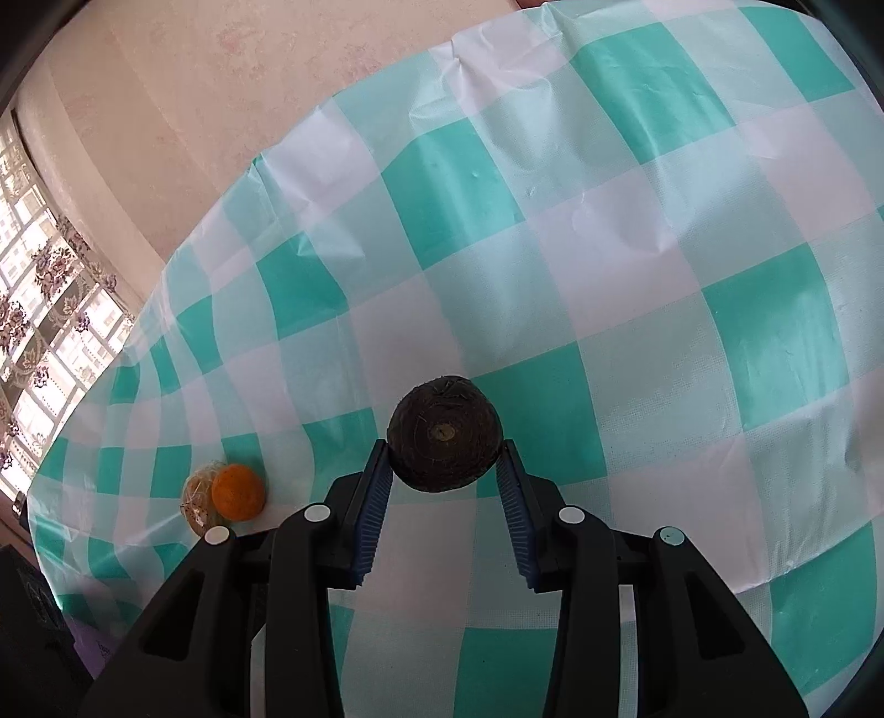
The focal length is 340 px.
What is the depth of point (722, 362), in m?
0.094
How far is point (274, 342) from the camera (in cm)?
20.5
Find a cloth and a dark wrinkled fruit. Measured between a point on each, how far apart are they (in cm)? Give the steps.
Cloth: at (618, 215), depth ≈ 11.6 cm
Dark wrinkled fruit: at (443, 432), depth ≈ 11.4 cm
Gap across the image ≈ 10.9 cm
Depth gap = 11.6 - 11.4 = 0.2 cm
Distance = √(gap across the image² + depth gap²) = √(10.9² + 0.2²) = 10.9 cm
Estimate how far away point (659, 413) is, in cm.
10.8
